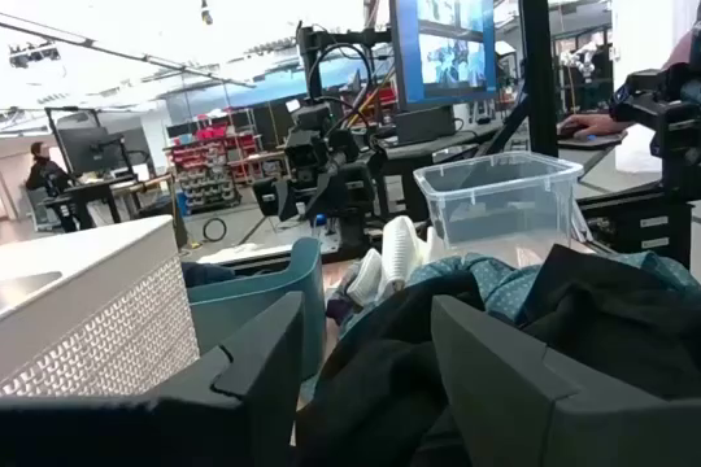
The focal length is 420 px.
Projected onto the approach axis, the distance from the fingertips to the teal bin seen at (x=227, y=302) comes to two hundred fifty-seven millimetres.
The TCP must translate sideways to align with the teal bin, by one hundred nine millimetres left.
